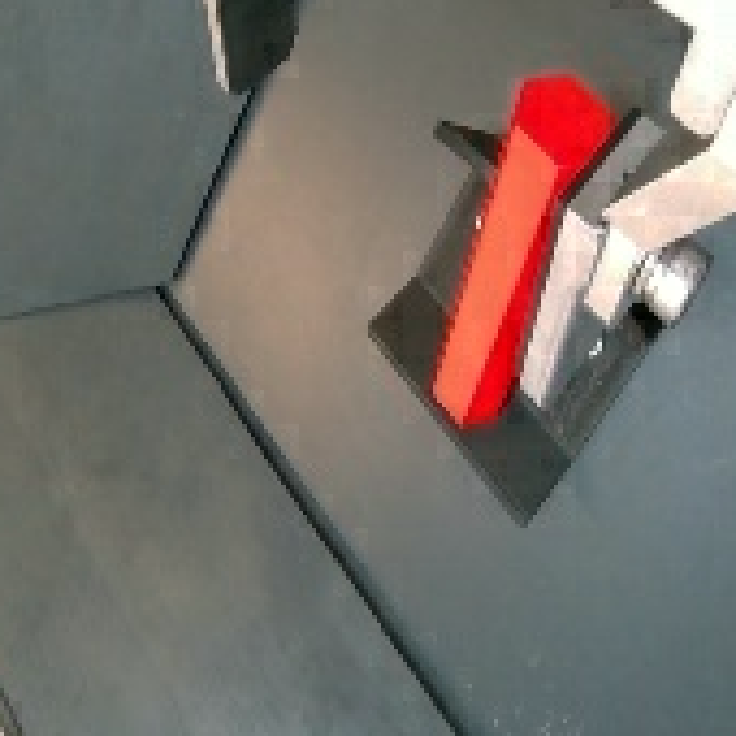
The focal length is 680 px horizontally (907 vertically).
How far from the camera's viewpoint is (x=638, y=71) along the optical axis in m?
0.34

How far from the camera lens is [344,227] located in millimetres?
432

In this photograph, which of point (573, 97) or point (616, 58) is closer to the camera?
point (573, 97)

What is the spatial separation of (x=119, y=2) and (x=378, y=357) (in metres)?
0.24

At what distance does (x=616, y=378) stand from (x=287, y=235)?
22.2 cm

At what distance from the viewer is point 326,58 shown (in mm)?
424

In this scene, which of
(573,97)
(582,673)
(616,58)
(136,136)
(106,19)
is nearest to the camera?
(573,97)

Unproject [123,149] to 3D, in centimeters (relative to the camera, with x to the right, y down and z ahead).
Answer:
(-16.9, -11.4, 45.8)

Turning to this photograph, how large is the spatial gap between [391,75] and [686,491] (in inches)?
9.41

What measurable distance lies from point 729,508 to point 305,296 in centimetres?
26.4

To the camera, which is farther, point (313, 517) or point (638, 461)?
point (313, 517)

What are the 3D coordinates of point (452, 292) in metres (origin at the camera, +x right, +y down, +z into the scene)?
(0.049, -0.033, 0.392)

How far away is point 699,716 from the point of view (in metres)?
0.36

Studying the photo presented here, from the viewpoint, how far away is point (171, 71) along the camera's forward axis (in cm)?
43.8

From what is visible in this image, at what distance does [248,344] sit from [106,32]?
18.2 cm

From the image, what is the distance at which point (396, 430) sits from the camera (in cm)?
43.1

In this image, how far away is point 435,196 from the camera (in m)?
0.40

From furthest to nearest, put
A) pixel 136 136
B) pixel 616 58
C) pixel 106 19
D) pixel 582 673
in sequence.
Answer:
pixel 136 136, pixel 106 19, pixel 582 673, pixel 616 58

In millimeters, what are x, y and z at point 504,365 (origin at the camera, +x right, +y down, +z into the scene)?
(67, -1, 337)

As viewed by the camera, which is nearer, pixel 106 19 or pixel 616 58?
pixel 616 58

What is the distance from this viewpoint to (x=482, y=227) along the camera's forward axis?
287 millimetres

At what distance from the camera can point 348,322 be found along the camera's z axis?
439mm

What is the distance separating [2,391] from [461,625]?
0.35 metres
